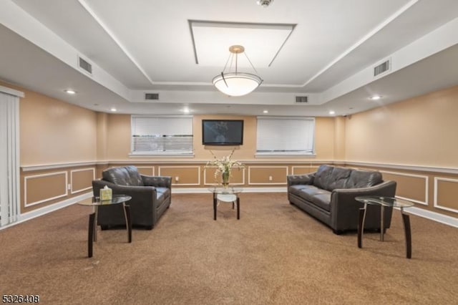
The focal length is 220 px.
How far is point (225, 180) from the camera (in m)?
4.21
